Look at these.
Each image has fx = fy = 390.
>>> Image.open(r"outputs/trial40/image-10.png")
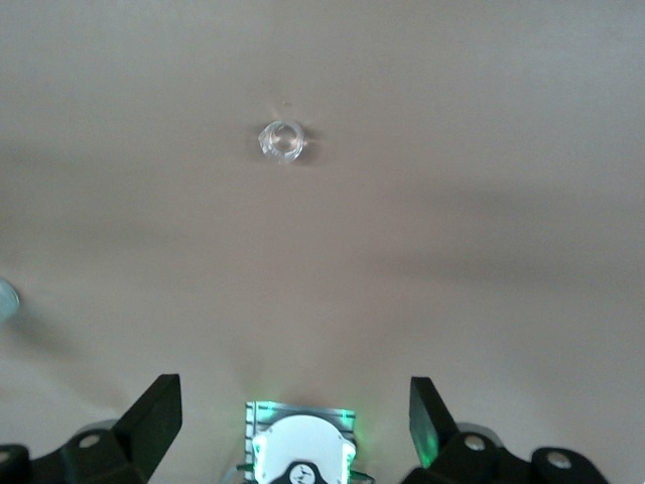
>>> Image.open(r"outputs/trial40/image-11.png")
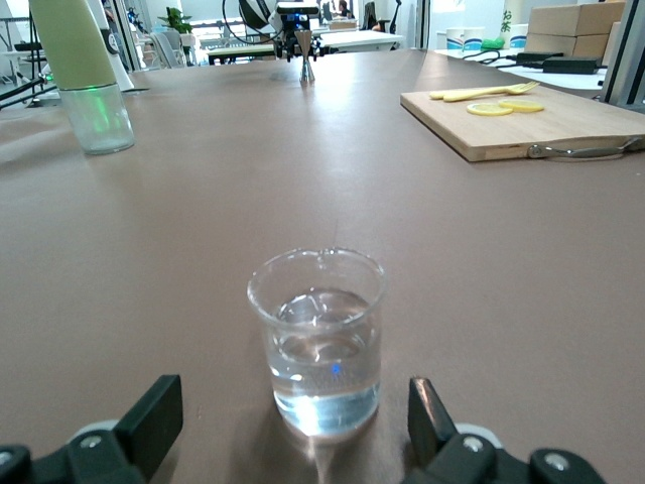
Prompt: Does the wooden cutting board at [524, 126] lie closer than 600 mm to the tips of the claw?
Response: yes

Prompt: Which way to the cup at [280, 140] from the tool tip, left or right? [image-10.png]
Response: left

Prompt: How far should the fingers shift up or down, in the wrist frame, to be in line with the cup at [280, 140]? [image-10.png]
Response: up 154 mm

